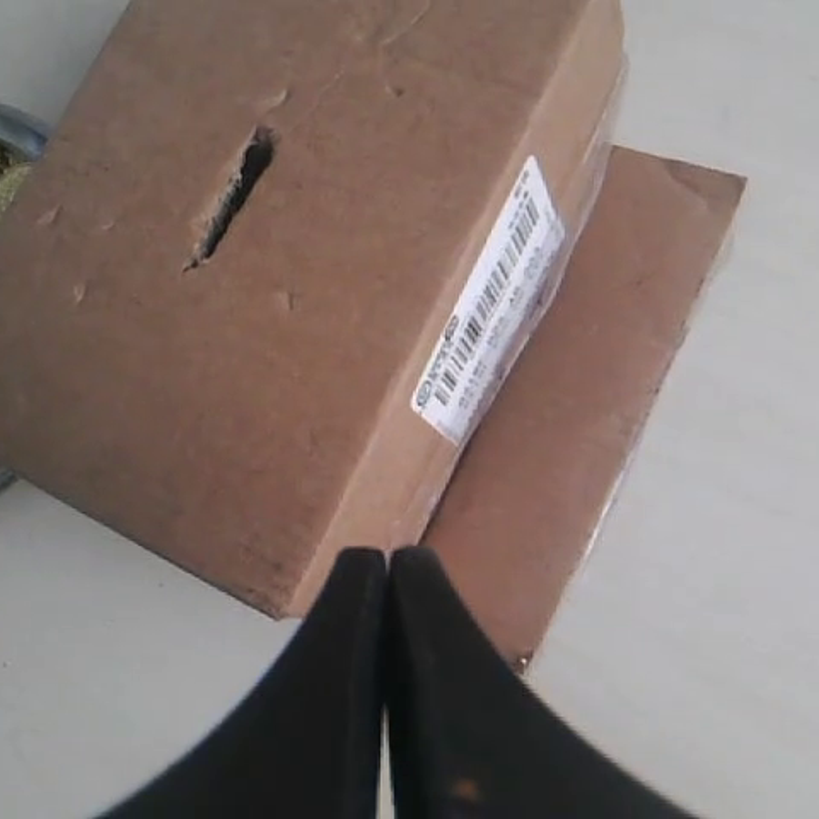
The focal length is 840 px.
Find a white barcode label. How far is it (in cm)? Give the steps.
Pixel: (488, 299)
Opposite edges: (440, 432), (552, 200)
Apparent size = √((552 - 440)² + (432 - 200)²) = 258 px
Actual size ≈ 7.8 cm
Distance = focal length × actual size / apparent size = 840 × 7.8 / 258 = 25.4 cm
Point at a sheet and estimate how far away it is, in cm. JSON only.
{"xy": [592, 393], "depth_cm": 30.9}
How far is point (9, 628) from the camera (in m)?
0.337
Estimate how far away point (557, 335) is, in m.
0.317
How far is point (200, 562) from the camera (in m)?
0.210
